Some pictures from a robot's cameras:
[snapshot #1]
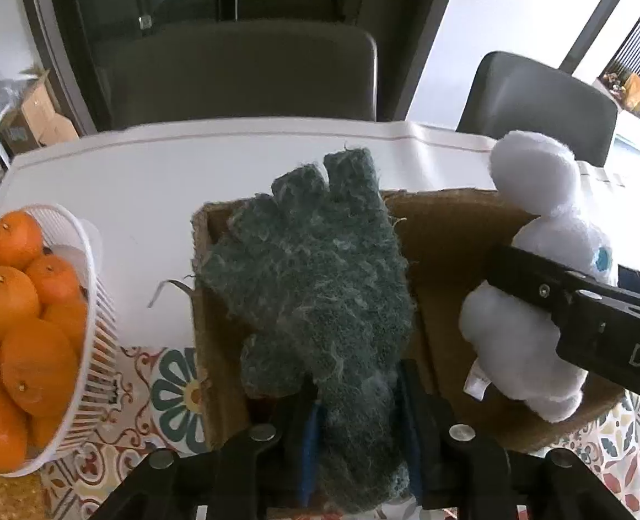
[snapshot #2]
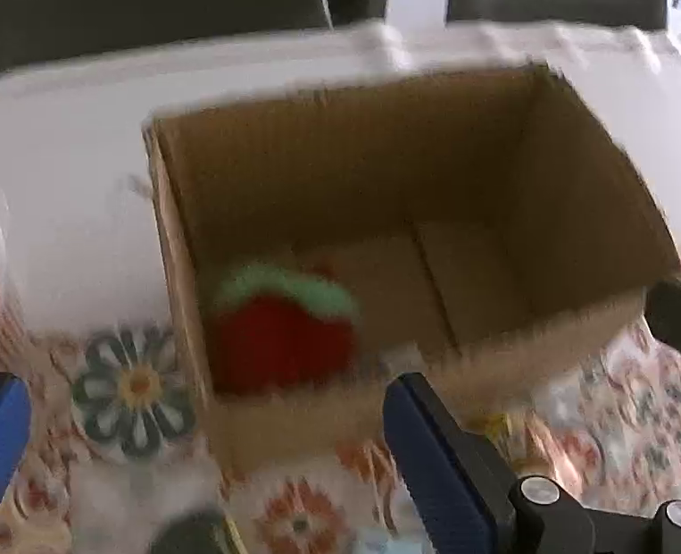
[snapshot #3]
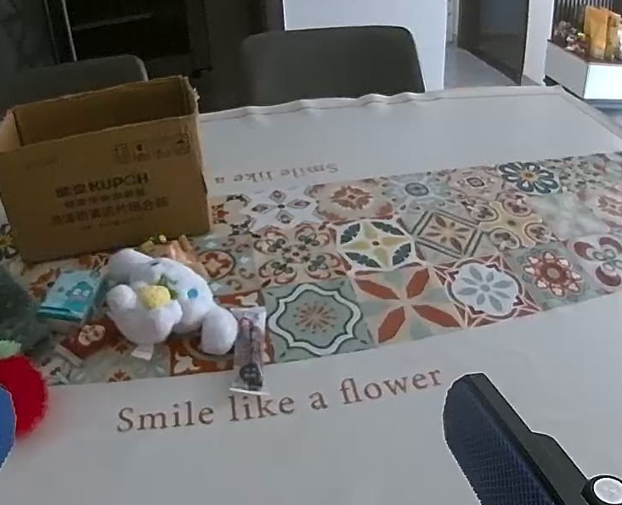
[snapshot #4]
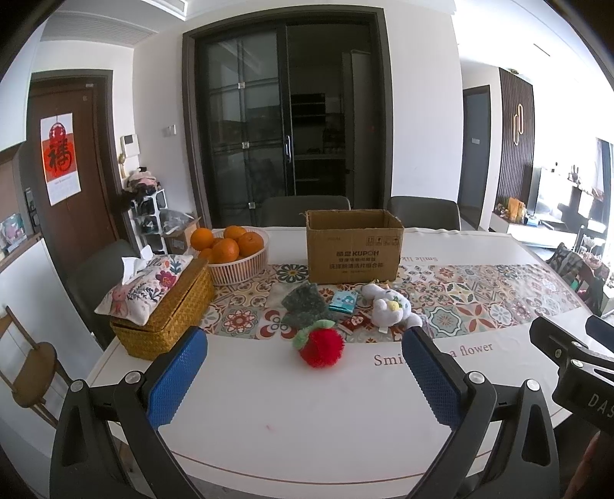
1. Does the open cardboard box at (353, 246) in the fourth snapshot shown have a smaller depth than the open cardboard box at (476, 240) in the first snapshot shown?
no
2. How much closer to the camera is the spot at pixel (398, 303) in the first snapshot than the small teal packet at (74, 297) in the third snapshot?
0.363 m
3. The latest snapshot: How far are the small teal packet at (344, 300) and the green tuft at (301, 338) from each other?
0.155 m
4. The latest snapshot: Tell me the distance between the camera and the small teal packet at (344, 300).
0.498 m
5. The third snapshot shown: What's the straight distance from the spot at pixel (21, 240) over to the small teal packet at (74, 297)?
0.125 m
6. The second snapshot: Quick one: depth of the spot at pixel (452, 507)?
0.088 m
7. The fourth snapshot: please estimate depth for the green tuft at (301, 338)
0.380 m
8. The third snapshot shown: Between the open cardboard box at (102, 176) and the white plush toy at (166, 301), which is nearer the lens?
the white plush toy
